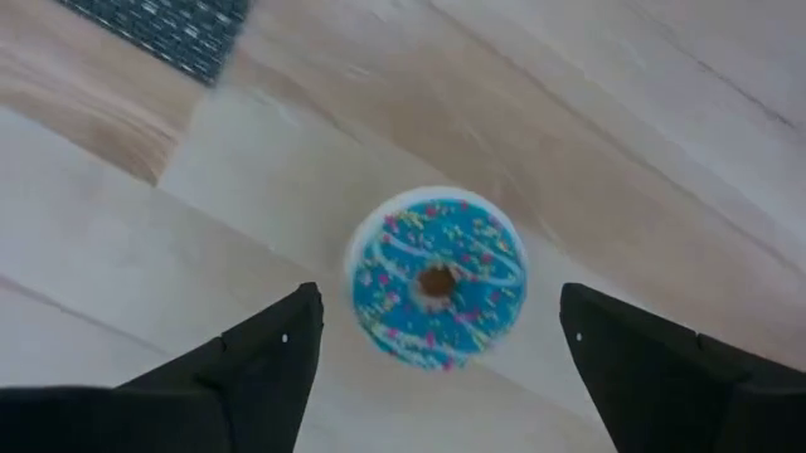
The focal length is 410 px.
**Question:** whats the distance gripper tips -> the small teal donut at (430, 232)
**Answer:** The gap is 2.2 centimeters.

